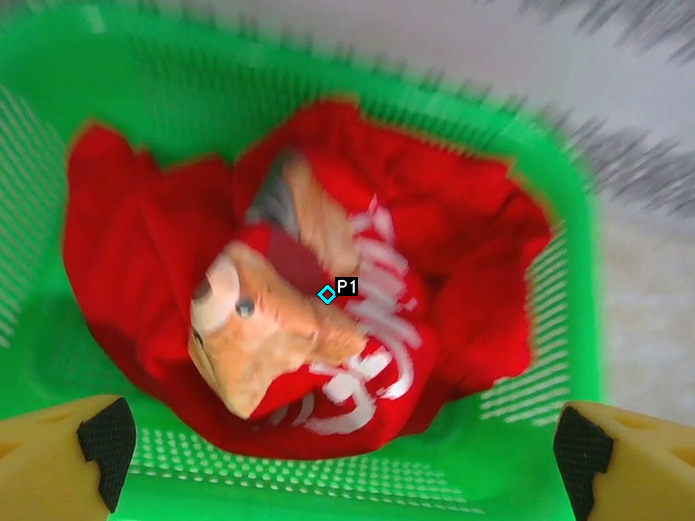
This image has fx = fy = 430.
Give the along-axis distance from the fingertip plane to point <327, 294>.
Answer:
about 0.119 m
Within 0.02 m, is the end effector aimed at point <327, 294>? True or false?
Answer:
false
